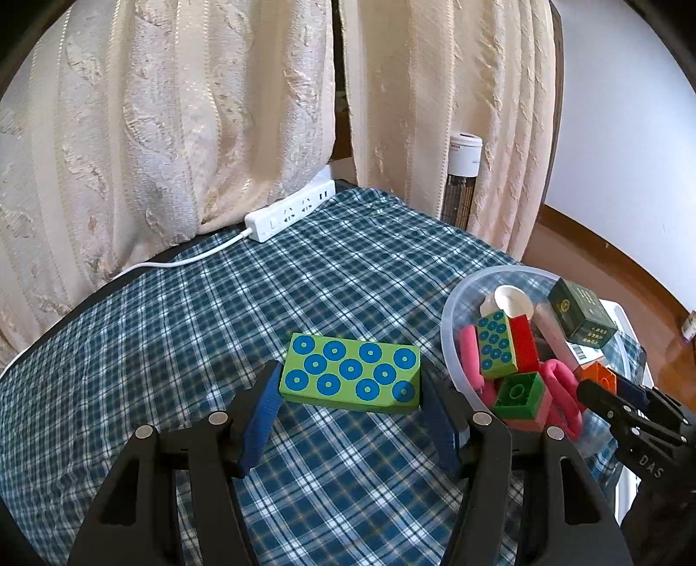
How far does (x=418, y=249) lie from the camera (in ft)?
1.180

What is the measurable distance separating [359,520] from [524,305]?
0.830ft

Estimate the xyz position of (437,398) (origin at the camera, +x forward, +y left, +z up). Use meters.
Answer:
(0.091, -0.033, -0.038)

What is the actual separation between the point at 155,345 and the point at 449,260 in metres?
0.388

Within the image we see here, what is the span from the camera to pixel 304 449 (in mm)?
180

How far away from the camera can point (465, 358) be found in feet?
0.669

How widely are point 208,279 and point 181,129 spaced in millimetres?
225

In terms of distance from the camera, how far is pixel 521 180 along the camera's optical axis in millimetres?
948

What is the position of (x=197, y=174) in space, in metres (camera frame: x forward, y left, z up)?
(0.333, 0.232, 0.185)

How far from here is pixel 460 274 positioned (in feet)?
1.042

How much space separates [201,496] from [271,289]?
286 mm

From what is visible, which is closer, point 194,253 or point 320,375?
point 320,375

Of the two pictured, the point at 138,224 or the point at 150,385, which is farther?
the point at 138,224

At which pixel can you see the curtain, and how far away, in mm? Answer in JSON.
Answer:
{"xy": [174, 109], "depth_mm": 240}

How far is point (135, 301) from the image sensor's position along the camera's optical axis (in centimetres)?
31.8

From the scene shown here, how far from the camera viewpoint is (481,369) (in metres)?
0.190

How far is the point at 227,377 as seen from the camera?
0.228 meters

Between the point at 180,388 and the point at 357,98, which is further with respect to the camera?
the point at 357,98

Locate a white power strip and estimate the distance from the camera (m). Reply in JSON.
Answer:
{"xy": [289, 216], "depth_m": 0.423}
